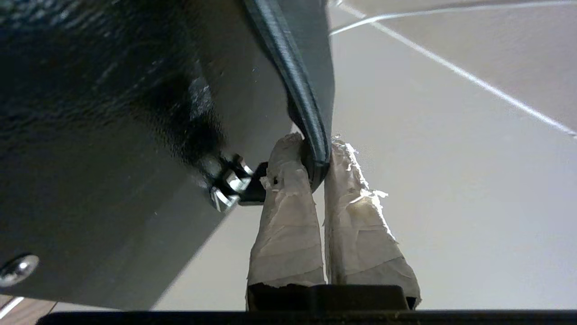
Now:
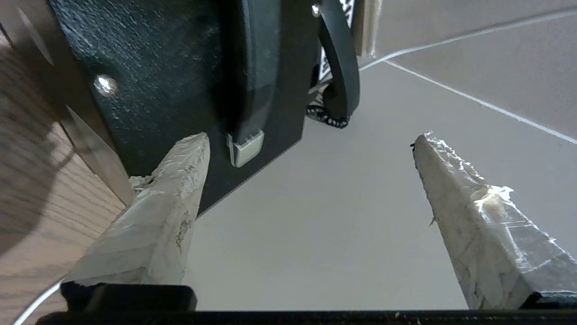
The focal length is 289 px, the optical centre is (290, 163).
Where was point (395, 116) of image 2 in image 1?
[345, 68]
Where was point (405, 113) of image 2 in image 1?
[355, 65]
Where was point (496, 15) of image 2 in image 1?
out of view
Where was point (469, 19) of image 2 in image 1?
out of view
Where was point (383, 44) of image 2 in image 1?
out of view
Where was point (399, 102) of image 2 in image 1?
[349, 52]
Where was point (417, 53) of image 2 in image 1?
out of view
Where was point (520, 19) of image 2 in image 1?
out of view
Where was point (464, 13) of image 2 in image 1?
out of view
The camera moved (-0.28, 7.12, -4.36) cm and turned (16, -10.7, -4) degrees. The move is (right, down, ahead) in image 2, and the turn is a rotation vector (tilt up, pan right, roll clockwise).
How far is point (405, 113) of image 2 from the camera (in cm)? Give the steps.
In image 1: (355, 65)
Lens distortion: small
Corrected for the turn = (355, 65) rotated by (-16, 10.7, 4) degrees = (414, 153)
Disparity in y = 153 - 113 = 40 px
Pixels from centre = 153 - 163 = -10 px
Depth = (focal length * move down - pixels from centre * move ahead) / disparity = (289 * 7.12 - (-10) * (-4.36)) / 40 = (2057.68 - 43.6) / 40 = 2014.08 / 40 = 50.4 cm
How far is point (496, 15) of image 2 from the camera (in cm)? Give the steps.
In image 1: out of view, so can't triangulate
Depth ≈ 32.7 cm
